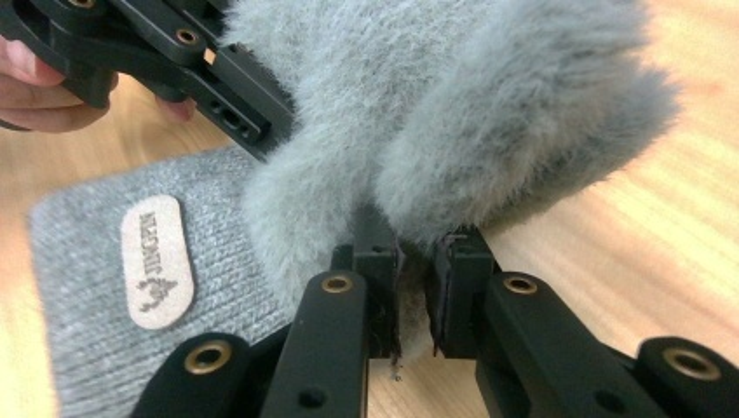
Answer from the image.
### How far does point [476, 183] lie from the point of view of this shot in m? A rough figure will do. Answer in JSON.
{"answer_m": 0.08}

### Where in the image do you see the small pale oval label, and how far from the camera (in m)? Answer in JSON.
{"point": [157, 262], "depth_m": 0.18}

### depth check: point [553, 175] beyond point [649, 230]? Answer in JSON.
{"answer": false}

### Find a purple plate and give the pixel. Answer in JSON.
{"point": null}

